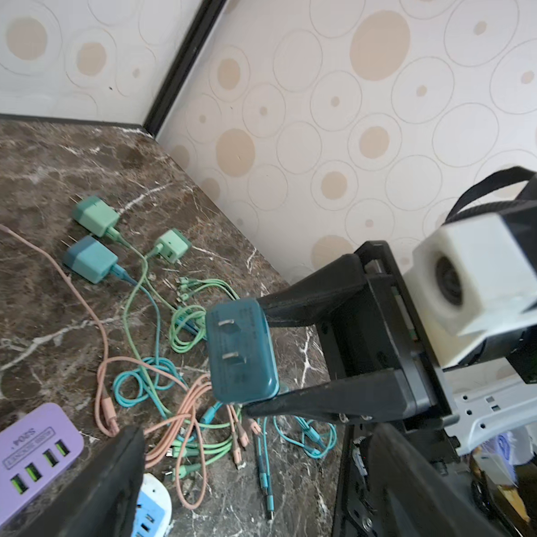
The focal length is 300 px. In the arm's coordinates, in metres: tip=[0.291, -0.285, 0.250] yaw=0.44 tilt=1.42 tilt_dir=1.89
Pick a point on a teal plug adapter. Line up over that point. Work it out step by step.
Teal plug adapter: at (242, 364)
Where the gripper would land: below the image
Offset right in the image ≈ 0.005 m
Offset up in the image ≈ 0.036 m
Image right, in the arm's axes = (cos(yaw), sin(yaw)) = (cos(0.44), sin(0.44)) = (0.905, 0.426)
Image up, in the arm's axes = (-sin(yaw), cos(yaw)) = (-0.426, 0.905)
Move = offset right * image right + offset up * image up = 0.005 * (0.905, 0.426) + 0.036 * (-0.426, 0.905) = (-0.011, 0.035) m
Target = tip + move = (0.291, -0.285) + (-0.011, 0.035) = (0.280, -0.250) m
Length of the move = sqrt((-0.011)^2 + 0.035^2) = 0.037 m
Lined up to begin with (within 0.02 m)? 0.037 >= 0.02, so no
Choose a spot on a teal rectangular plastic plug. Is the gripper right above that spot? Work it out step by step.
Teal rectangular plastic plug: at (87, 258)
Where the gripper would land: below the image
Offset right in the image ≈ -0.088 m
Offset up in the image ≈ 0.252 m
Image right, in the arm's axes = (cos(yaw), sin(yaw)) = (cos(0.44), sin(0.44)) = (0.905, 0.426)
Image up, in the arm's axes = (-sin(yaw), cos(yaw)) = (-0.426, 0.905)
Move = offset right * image right + offset up * image up = -0.088 * (0.905, 0.426) + 0.252 * (-0.426, 0.905) = (-0.187, 0.191) m
Target = tip + move = (0.291, -0.285) + (-0.187, 0.191) = (0.104, -0.094) m
Length of the move = sqrt((-0.187)^2 + 0.191^2) = 0.267 m
Lined up (within 0.02 m)? 0.267 >= 0.02, so no
